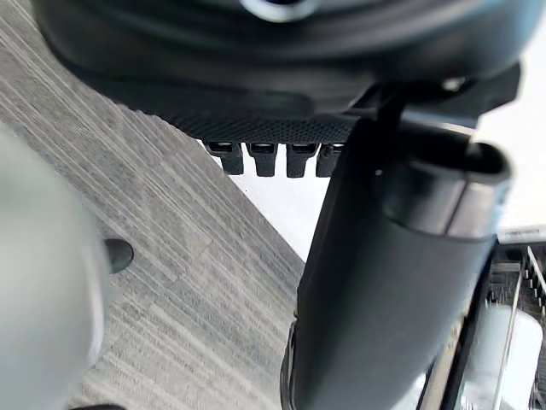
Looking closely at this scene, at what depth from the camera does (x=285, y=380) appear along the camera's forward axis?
8.2 centimetres

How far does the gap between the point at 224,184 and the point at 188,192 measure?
97 millimetres

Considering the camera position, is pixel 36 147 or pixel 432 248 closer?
pixel 432 248

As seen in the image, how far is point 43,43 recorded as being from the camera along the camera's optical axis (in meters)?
0.495

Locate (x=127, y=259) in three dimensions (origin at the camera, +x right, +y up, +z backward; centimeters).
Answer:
(-32.8, -8.8, -53.0)

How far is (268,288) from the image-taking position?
0.707 metres

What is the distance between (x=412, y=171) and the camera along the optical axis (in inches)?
1.62

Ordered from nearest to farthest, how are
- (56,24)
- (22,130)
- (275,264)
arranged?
(56,24) < (22,130) < (275,264)

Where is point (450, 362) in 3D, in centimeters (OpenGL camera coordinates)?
(20.9, -18.4, -32.0)

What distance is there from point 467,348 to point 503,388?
5.1cm

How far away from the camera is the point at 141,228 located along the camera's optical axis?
1.832 feet

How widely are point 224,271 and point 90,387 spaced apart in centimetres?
33.4

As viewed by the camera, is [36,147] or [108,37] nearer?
[108,37]

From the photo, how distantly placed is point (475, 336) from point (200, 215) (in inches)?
22.38

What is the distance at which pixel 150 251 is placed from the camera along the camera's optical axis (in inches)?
22.16

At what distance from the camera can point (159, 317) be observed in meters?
0.556

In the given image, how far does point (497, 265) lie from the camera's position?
14.99 inches

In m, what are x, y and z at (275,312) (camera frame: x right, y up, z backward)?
(-0.025, -0.266, -0.711)

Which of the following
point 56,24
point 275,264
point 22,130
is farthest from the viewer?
point 275,264

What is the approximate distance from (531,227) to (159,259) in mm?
652

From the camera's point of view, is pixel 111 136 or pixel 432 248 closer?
pixel 432 248

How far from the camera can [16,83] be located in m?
0.470

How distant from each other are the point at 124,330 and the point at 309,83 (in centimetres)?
63.4
